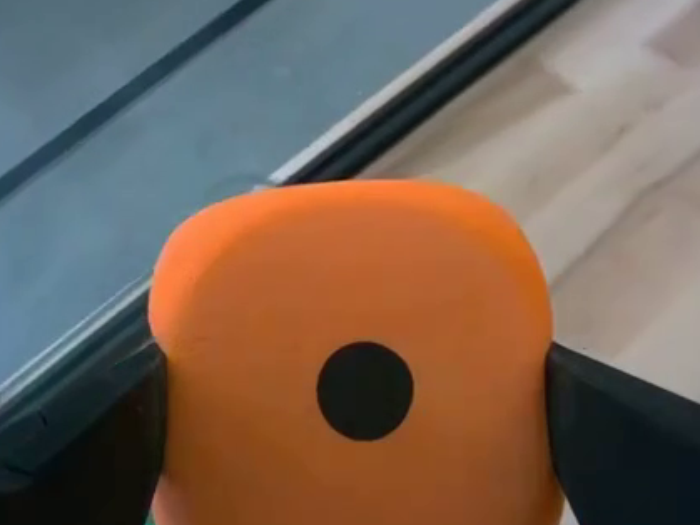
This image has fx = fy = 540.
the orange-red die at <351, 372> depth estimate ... 0.1 m
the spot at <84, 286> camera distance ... 1.3 m
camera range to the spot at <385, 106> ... 0.4 m
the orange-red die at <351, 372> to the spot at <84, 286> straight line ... 1.4 m
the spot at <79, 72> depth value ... 1.6 m
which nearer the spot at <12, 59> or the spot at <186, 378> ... the spot at <186, 378>
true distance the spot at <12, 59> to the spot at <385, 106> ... 1.8 m
